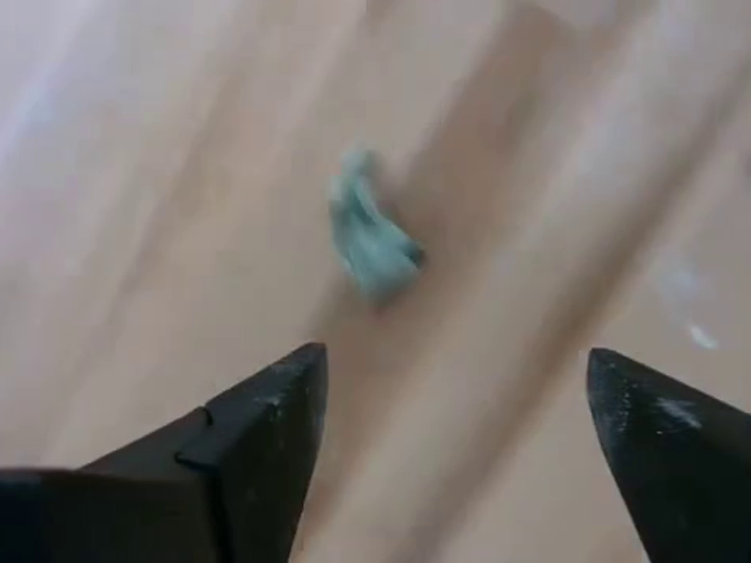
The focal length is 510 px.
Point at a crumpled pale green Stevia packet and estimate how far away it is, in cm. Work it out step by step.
Location: (371, 241)
Edge pixels: (341, 175), (400, 292)
Apparent size = √((400 − 341)² + (292 − 175)²) = 131 px
True size ≈ 4.7 cm
Depth = focal length × true size ÷ apparent size = 510 × 4.7 ÷ 131 = 18.3 cm
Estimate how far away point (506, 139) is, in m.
0.179
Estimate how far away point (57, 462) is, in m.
0.195
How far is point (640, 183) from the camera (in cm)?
17.7
